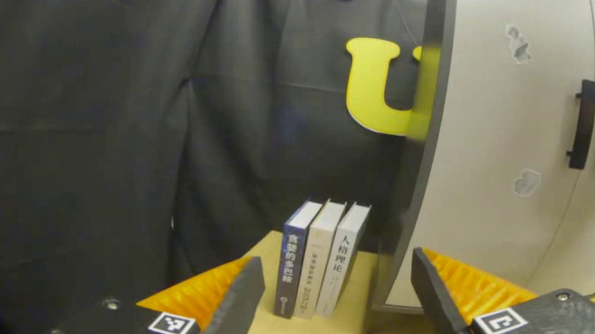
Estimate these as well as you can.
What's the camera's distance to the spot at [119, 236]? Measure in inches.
26.8
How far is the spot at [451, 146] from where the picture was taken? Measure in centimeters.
35.6
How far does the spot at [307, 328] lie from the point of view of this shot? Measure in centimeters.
55.0
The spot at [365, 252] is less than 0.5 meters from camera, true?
no
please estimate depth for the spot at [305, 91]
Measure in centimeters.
84.6
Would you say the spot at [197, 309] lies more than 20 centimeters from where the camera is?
no
